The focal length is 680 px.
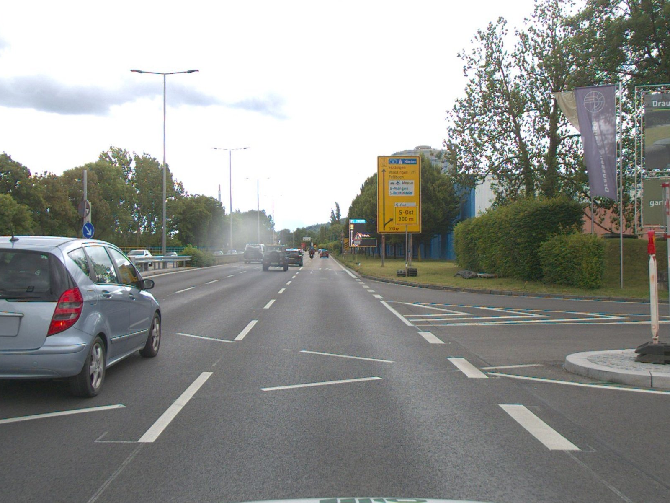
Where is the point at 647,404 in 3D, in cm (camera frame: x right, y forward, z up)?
(335, 724, -156)

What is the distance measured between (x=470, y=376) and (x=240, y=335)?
4937 millimetres

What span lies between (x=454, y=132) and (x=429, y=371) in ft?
123

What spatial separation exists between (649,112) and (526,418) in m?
20.2

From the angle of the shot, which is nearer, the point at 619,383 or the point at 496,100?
the point at 619,383

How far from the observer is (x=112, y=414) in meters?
6.39

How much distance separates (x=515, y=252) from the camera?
2926 cm

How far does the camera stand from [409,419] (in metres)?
6.51

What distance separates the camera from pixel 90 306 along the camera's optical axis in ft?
21.1

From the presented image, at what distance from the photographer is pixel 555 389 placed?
7.88m

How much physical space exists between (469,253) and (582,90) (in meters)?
15.6

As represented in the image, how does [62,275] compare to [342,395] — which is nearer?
[62,275]

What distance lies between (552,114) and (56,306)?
3445 cm

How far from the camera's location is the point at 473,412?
670 cm

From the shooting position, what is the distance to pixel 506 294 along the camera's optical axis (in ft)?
78.4

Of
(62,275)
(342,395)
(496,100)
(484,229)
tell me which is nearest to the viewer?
(62,275)

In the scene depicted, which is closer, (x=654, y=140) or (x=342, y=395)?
(x=342, y=395)

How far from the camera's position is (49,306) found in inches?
232

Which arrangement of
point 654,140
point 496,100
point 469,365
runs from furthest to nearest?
point 496,100 → point 654,140 → point 469,365

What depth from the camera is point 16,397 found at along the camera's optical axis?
5703mm

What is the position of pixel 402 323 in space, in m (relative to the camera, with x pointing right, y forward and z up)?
(1.42, 14.23, -1.45)

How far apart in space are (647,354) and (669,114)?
17577mm

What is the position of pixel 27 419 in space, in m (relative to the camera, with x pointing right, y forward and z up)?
(-2.78, 6.13, -1.45)
